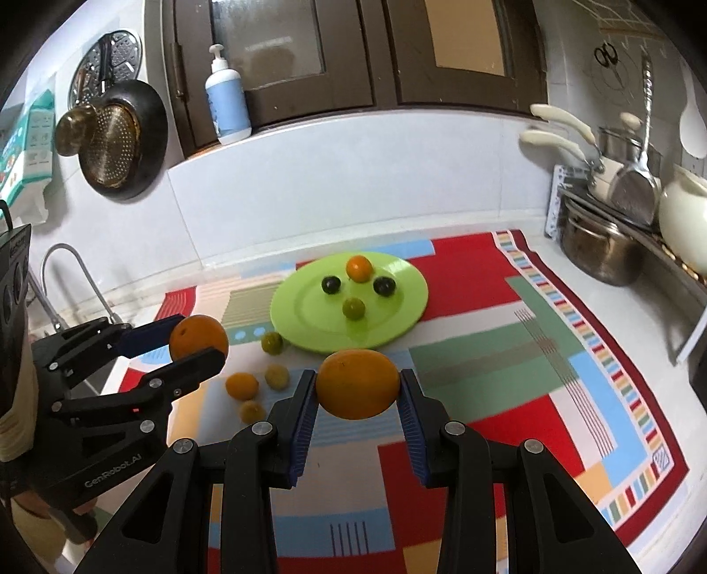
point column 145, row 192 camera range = 349 mm
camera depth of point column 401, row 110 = 373 mm
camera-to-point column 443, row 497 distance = 174 mm
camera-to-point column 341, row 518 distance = 171 mm
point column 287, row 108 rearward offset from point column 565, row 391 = 148 mm
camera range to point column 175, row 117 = 327 mm
